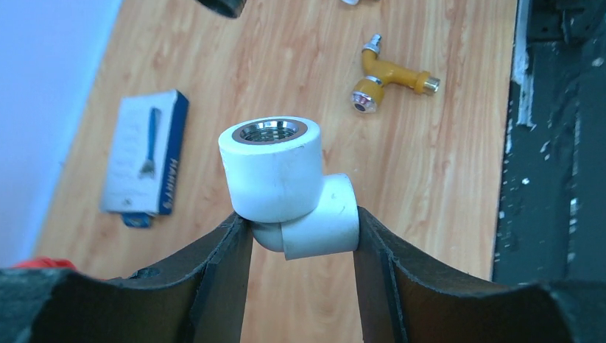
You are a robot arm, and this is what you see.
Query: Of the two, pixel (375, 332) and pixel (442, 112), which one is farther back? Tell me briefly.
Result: Pixel (442, 112) is further away.
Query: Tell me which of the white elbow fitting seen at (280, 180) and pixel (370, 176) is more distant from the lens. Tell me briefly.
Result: Pixel (370, 176) lies farther out.
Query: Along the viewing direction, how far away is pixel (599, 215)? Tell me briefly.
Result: It's 30.0 cm away.
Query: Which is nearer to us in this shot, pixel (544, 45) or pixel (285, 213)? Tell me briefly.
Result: It looks like pixel (285, 213) is nearer.
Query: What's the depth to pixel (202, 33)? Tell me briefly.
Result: About 55.5 cm.
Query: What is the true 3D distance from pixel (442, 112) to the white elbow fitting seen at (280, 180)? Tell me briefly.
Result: approx 33.4 cm
